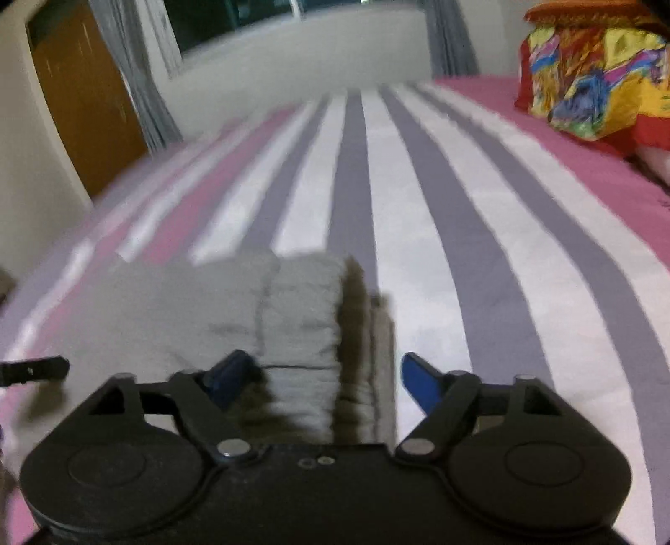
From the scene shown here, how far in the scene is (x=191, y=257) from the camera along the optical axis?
31.9 cm

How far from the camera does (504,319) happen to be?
0.580ft

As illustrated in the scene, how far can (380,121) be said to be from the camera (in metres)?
0.538

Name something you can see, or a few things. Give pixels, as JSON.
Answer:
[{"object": "wooden door", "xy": [84, 101]}]

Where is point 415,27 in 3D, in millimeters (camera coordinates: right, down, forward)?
(479, -1458, 1256)

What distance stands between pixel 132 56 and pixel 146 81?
0.207m

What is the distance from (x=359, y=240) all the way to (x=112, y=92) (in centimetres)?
223.5

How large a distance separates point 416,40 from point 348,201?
169.3cm

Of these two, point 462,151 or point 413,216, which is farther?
point 462,151

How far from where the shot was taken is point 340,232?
28.7 cm

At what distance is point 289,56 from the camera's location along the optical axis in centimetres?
140.0

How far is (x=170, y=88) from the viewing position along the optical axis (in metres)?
1.460

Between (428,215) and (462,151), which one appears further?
(462,151)

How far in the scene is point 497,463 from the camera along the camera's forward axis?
4.7 centimetres

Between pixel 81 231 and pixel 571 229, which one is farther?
pixel 81 231

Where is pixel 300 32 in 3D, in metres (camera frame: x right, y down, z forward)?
(-0.166, -1.419, 1.308)

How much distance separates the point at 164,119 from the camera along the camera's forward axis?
151.2 cm

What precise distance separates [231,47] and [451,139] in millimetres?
1672
